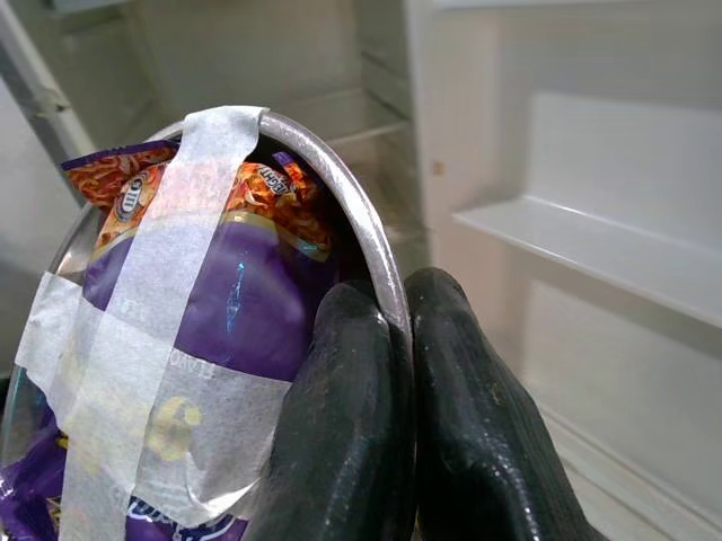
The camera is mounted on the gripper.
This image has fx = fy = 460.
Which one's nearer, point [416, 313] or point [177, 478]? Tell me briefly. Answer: Of point [416, 313] and point [177, 478], the shallower in depth is point [416, 313].
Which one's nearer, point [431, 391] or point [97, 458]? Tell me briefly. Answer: Of point [431, 391] and point [97, 458], the shallower in depth is point [431, 391].
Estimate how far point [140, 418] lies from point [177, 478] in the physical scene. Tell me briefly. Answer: The Euclidean distance from point [177, 478] to point [140, 418] measures 0.017 m.
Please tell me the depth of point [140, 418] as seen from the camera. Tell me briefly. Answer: Along the camera's viewing axis, point [140, 418] is 0.109 m out.
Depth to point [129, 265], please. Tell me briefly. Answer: Point [129, 265] is at a depth of 0.121 m.
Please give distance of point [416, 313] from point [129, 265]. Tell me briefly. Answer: The 3D distance between point [416, 313] and point [129, 265] comes to 0.083 m.
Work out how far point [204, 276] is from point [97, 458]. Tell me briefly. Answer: The 3D distance between point [204, 276] and point [97, 458] comes to 0.059 m.
